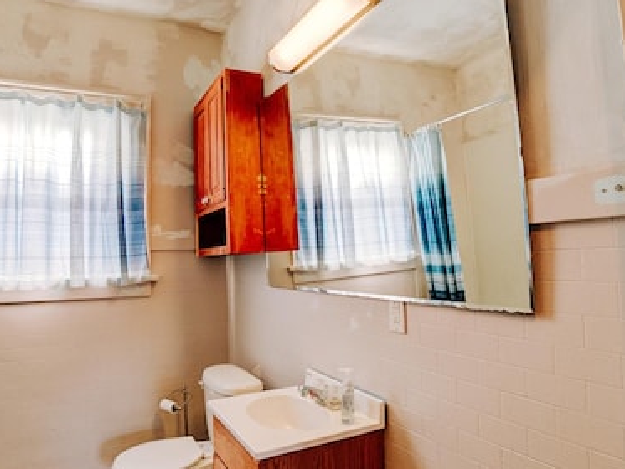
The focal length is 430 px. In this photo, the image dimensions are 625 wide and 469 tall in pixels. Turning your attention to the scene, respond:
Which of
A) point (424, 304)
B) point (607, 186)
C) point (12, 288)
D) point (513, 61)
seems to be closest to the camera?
point (607, 186)

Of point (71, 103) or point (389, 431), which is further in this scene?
point (71, 103)

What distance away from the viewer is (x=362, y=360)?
1608 millimetres

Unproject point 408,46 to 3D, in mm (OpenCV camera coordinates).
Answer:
(302, -610, 1405)

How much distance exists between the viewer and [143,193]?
260 centimetres

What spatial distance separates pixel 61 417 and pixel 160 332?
69cm

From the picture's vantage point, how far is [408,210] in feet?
4.56

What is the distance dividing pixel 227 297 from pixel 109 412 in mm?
955

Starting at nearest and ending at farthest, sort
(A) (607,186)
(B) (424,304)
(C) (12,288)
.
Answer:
(A) (607,186)
(B) (424,304)
(C) (12,288)

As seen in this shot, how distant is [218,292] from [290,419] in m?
1.22

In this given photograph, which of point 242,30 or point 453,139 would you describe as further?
point 242,30

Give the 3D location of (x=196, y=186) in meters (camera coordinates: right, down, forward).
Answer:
(-0.75, -0.31, 2.73)

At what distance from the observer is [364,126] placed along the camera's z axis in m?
1.60

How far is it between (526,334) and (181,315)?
2.14 m

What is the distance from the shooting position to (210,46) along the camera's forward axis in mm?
2881

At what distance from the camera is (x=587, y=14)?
0.93 m

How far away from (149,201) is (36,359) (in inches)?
42.7

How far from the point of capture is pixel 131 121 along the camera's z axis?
2593 millimetres

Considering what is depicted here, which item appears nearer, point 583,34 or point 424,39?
point 583,34

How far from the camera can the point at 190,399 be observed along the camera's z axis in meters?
2.72

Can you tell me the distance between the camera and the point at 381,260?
4.98ft

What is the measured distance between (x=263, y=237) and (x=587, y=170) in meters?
1.45

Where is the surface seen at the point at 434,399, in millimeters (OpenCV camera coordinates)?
(352, 481, 1311)
